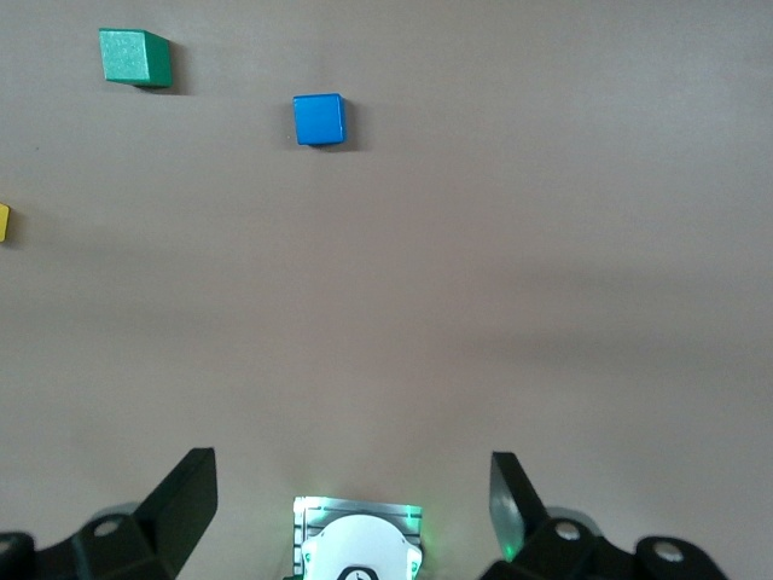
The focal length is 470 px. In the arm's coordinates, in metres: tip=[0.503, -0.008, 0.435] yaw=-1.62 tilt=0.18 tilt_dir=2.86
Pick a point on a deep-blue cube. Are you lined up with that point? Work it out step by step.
Deep-blue cube: pixel (320, 117)
Spot straight below the gripper: (391, 239)
Offset right in the picture ~ -0.073 m
Offset up in the picture ~ 0.142 m
Picture right, in the arm's axes = (cos(yaw), sin(yaw)) = (cos(-1.62), sin(-1.62)) = (-0.049, -0.999)
Picture up, in the arm's axes = (-sin(yaw), cos(yaw)) = (0.999, -0.049)
Move = offset right * picture right + offset up * picture up = -0.073 * (-0.049, -0.999) + 0.142 * (0.999, -0.049) = (0.145, 0.066) m
New position = tip + move = (0.503, -0.008) + (0.145, 0.066) = (0.648, 0.058) m
Distance to move = sqrt(0.145**2 + 0.066**2) = 0.159 m
Lined up (within 0.02 m)? 0.159 >= 0.02, so no
